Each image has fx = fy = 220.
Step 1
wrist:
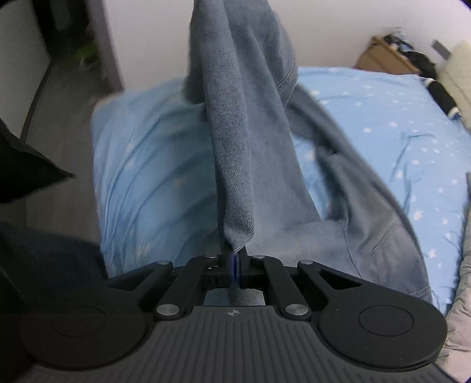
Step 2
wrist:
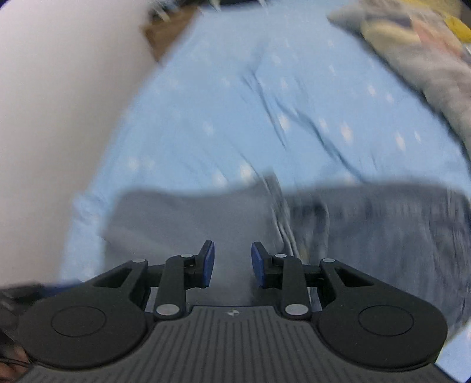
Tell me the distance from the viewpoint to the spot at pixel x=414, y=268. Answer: 179 mm
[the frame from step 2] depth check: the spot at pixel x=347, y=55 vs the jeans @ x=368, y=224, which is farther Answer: the spot at pixel x=347, y=55
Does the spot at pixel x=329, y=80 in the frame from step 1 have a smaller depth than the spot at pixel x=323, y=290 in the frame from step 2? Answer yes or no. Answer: no
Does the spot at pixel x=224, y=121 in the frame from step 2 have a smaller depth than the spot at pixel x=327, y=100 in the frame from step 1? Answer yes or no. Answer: yes
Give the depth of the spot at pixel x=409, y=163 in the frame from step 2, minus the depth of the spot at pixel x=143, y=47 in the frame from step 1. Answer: -448 mm
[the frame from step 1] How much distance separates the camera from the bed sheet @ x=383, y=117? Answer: 545 mm
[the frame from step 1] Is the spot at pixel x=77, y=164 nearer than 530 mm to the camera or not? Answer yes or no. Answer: no
